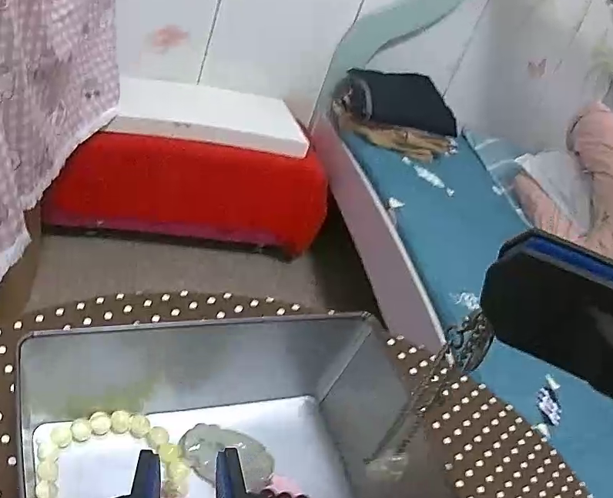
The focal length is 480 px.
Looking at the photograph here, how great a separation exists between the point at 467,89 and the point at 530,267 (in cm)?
169.6

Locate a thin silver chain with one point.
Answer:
[420,390]

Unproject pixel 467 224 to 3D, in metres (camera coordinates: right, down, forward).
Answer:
(0.414, -0.075, 1.175)

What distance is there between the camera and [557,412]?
785mm

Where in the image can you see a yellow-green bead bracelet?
(63,440)

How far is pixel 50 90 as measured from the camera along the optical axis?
0.814 m

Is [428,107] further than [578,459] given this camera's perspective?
Yes

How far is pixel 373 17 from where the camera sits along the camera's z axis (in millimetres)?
1345

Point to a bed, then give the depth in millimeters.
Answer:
(458, 198), 1271 millimeters

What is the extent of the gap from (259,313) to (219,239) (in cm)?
110.8

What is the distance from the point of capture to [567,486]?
26.7cm

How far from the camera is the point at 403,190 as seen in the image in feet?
3.853

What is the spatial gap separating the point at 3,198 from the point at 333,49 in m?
1.113

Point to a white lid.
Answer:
(202, 114)

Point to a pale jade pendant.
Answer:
(243, 445)

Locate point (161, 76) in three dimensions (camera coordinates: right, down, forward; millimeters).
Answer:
(-406, -538, 1341)

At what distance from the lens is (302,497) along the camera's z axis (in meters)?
0.192

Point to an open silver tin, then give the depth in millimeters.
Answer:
(189, 330), 165 millimeters

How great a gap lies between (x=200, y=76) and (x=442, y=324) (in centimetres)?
100.7

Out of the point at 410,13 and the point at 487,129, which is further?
the point at 487,129

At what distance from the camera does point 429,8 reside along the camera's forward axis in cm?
134.6

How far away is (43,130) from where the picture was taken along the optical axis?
795 mm

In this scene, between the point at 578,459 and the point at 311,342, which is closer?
the point at 311,342
